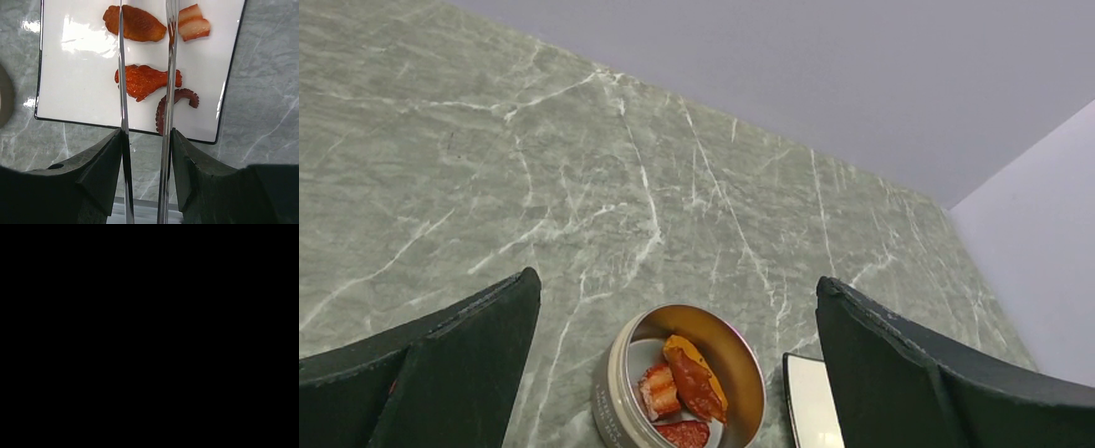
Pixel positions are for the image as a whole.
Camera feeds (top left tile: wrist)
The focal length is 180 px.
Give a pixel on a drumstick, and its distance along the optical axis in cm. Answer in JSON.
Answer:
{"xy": [142, 81], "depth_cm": 19.1}

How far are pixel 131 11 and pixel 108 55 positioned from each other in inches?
2.04

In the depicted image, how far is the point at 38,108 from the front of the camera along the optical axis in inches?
8.06

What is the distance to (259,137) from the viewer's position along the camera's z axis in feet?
0.792

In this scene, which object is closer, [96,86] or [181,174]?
[181,174]

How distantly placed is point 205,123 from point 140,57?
106 mm

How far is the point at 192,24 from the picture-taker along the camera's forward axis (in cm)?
19.3

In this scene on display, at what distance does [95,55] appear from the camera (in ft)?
0.675

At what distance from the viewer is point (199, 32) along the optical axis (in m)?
0.195

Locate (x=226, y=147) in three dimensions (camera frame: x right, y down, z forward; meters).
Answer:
(0.098, 0.049, 0.244)

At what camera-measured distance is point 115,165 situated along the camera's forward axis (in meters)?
0.126

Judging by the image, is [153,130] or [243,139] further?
[243,139]

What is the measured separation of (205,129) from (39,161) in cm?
22.0

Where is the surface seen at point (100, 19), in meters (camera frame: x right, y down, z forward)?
(-0.057, -0.099, 0.199)

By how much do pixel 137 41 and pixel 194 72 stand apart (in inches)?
2.87

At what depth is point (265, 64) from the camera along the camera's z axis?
0.732 ft

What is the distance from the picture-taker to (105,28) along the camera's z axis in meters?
0.201

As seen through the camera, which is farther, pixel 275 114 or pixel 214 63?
pixel 275 114
